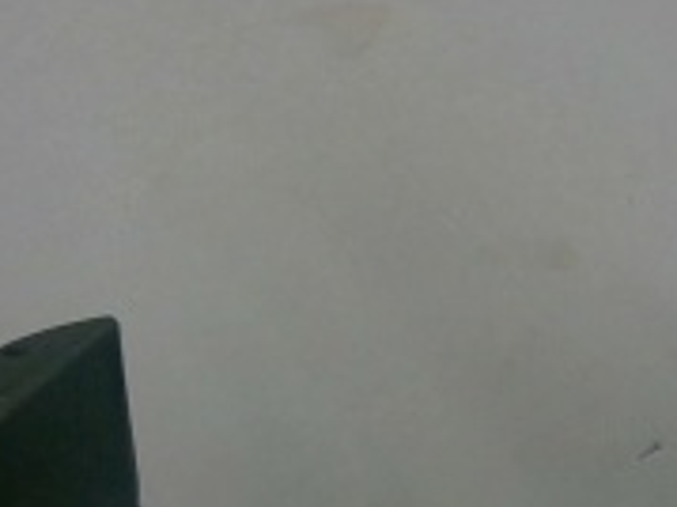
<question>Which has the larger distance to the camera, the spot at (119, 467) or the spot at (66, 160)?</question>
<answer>The spot at (66, 160) is the farther one.</answer>
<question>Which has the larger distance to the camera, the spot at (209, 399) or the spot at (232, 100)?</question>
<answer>The spot at (232, 100) is the farther one.</answer>
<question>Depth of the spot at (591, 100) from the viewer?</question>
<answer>About 21.5 cm from the camera.</answer>
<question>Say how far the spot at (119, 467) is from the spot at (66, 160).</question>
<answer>Close to 13.0 cm.</answer>
